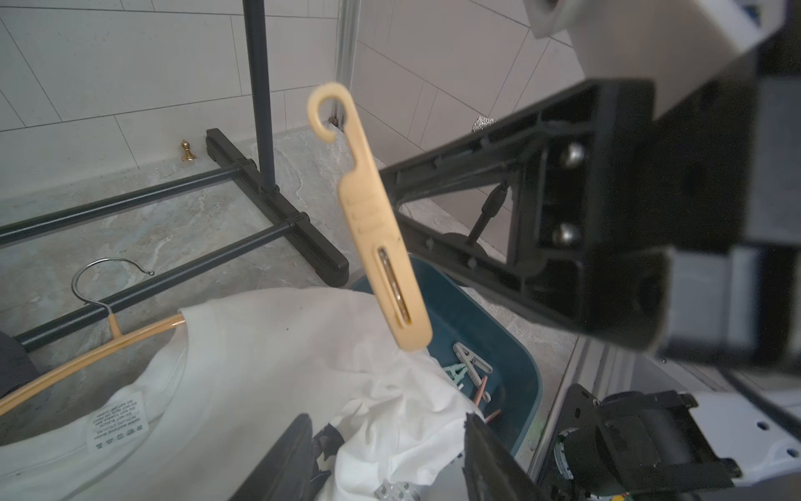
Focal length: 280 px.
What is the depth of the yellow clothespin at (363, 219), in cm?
8.2
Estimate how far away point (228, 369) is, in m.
0.220
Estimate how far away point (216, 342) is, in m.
0.226
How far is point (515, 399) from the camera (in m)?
0.347
